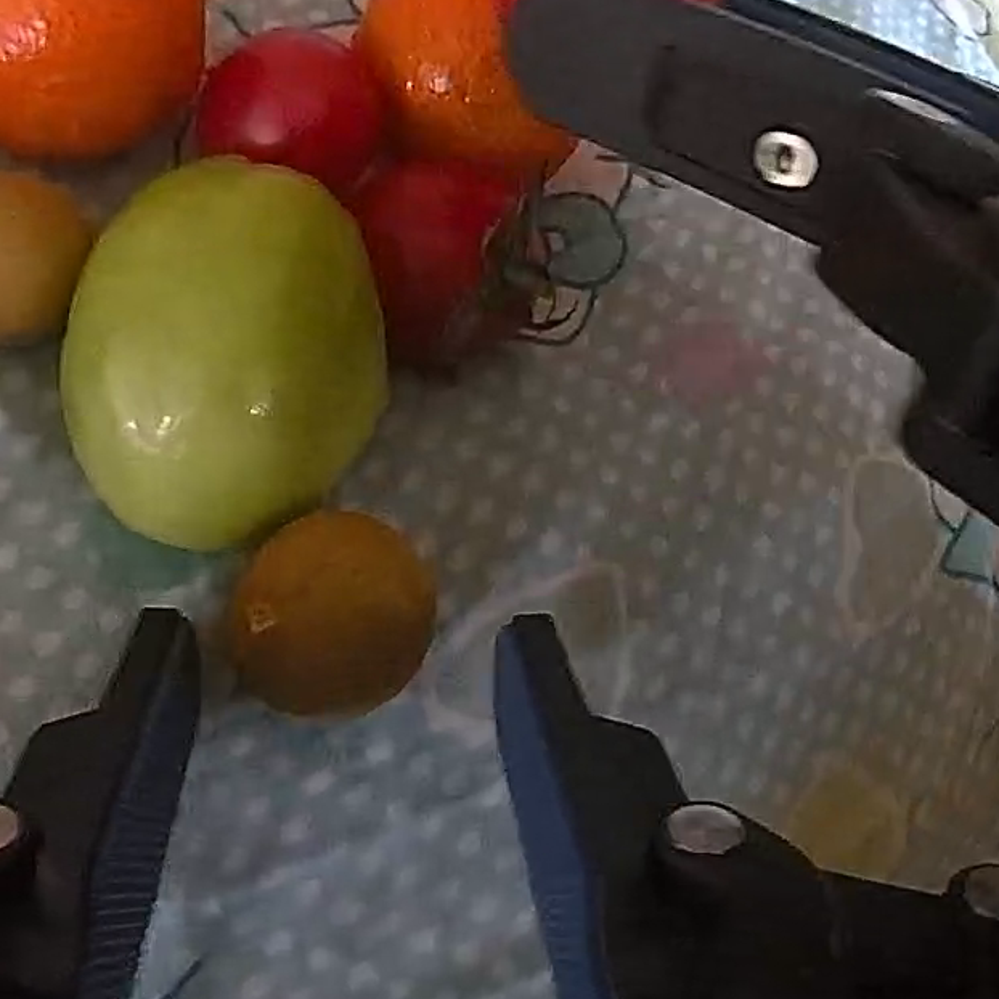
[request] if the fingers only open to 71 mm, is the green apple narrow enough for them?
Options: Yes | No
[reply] Yes
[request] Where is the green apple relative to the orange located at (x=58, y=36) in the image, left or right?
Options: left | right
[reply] right
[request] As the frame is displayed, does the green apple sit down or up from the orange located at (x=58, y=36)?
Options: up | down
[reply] down
